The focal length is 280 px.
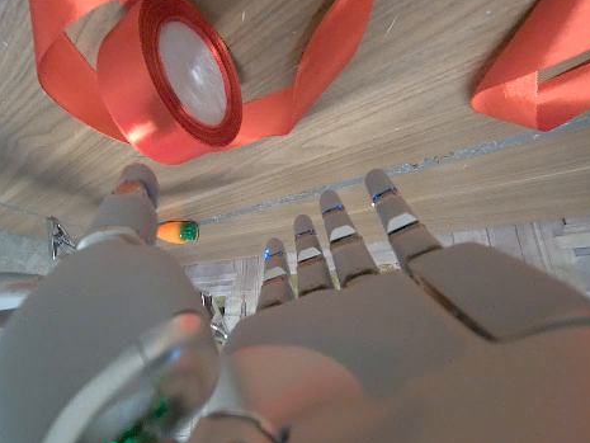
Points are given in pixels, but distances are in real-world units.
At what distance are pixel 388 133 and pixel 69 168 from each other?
40.4cm

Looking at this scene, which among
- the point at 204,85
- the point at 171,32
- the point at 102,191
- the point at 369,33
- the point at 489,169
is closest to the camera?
the point at 171,32

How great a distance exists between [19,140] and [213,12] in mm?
295

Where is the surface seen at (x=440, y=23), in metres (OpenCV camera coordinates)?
(0.092, -0.118, 0.201)

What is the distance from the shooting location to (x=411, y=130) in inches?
11.63

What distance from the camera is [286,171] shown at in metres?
0.36

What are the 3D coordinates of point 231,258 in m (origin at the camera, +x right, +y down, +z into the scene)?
(-0.183, 0.096, 0.779)

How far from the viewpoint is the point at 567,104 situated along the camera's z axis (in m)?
0.24

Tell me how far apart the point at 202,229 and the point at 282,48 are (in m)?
0.42

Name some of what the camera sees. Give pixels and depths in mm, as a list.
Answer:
- small toy carrot (178,230): 509 mm

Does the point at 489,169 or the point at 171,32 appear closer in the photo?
the point at 171,32

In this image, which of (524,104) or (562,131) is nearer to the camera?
(524,104)

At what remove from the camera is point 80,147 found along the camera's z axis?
1.009ft

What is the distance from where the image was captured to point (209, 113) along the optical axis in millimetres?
178

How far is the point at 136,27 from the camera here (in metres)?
0.13

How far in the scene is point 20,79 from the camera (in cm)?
21.6

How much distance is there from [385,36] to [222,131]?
12.6cm

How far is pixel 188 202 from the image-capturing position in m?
0.45
